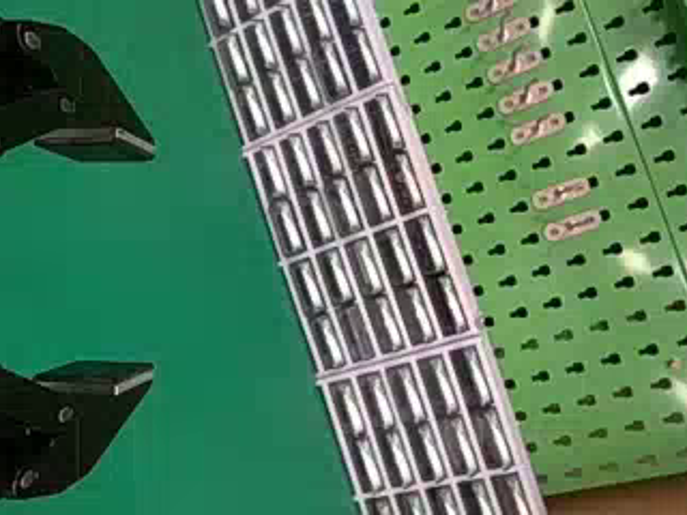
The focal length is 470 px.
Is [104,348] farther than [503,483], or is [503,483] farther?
[503,483]

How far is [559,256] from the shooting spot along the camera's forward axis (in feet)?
2.17

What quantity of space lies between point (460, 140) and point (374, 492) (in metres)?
0.51

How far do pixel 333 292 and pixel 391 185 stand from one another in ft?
0.52

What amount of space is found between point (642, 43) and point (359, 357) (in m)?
0.57

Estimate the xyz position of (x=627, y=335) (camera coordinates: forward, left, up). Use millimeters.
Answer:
(637, -399, -110)

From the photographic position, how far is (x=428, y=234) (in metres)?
0.57

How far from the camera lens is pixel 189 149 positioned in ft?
1.75

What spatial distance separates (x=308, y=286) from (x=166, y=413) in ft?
0.84

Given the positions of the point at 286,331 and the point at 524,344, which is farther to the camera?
the point at 524,344

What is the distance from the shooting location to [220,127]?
2.008ft

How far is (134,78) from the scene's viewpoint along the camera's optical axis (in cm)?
47.8

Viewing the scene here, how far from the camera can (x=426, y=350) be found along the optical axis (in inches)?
22.66

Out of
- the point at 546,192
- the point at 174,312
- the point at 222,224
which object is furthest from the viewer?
the point at 546,192

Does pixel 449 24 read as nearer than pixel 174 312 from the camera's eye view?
No

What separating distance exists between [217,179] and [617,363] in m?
0.60

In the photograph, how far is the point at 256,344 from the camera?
546 mm

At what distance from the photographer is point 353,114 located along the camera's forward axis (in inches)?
23.21

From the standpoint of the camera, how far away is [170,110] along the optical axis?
52.2 centimetres

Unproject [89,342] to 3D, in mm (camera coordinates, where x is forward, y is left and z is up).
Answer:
(367, 201, -67)

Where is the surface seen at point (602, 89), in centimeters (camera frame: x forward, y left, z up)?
(63.7, -36.1, 23.6)

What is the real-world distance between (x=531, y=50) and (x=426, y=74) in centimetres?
15.3

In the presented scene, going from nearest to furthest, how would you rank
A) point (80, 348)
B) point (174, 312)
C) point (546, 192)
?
1. point (80, 348)
2. point (174, 312)
3. point (546, 192)
